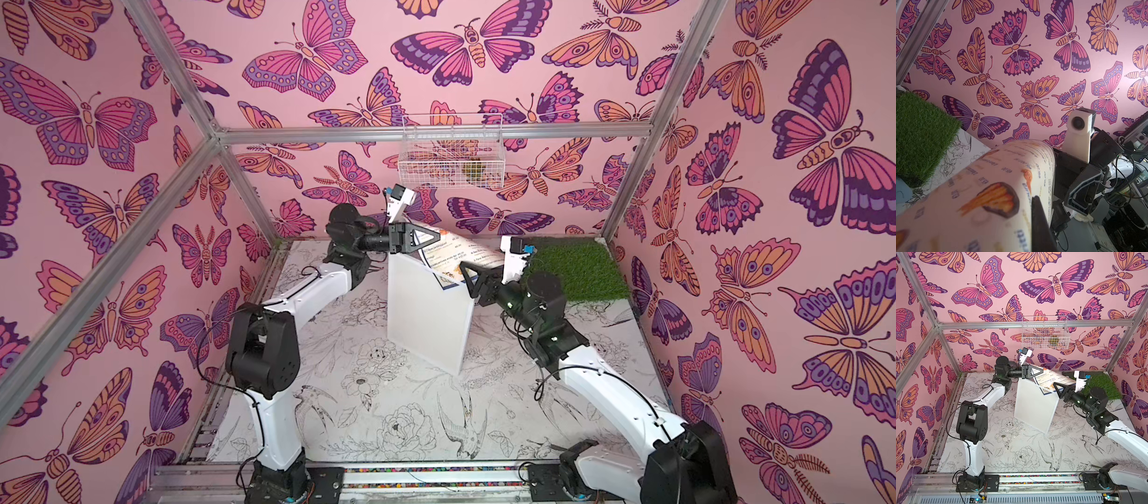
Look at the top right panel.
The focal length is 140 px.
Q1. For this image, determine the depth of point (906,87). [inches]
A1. 25.7 inches

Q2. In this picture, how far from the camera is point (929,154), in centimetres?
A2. 44.7 centimetres

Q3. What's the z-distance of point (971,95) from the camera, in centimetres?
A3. 66.9 centimetres

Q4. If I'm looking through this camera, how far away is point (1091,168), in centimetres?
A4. 21.1 centimetres

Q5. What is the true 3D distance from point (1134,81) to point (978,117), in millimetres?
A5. 794 millimetres

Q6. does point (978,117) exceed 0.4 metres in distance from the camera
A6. yes

